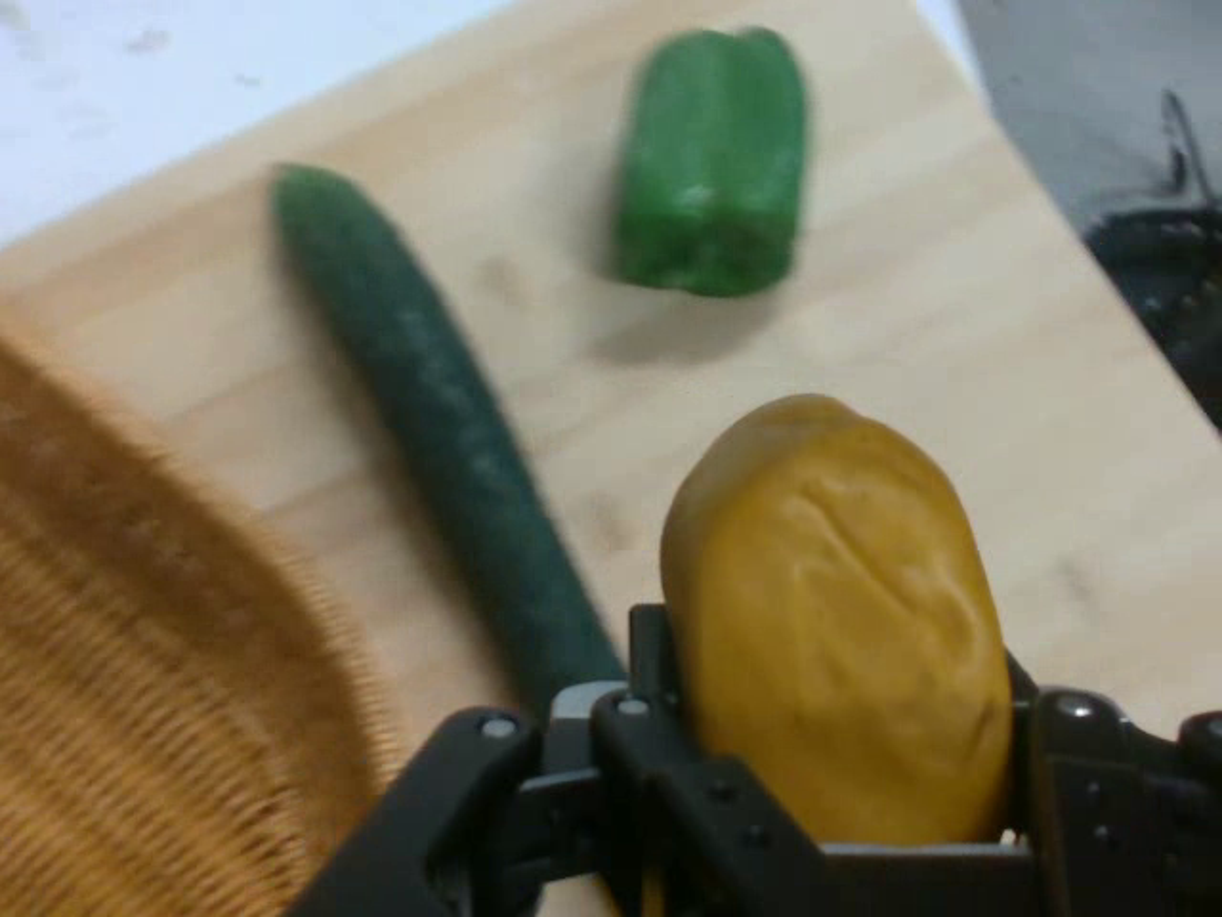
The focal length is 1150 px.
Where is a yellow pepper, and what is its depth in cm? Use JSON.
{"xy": [841, 621], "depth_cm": 14.0}
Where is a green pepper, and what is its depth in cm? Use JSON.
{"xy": [711, 157], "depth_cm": 37.5}
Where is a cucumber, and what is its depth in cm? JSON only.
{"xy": [449, 459], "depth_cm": 38.2}
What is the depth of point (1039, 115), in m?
1.20
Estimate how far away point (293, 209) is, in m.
0.41
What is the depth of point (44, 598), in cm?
38.3
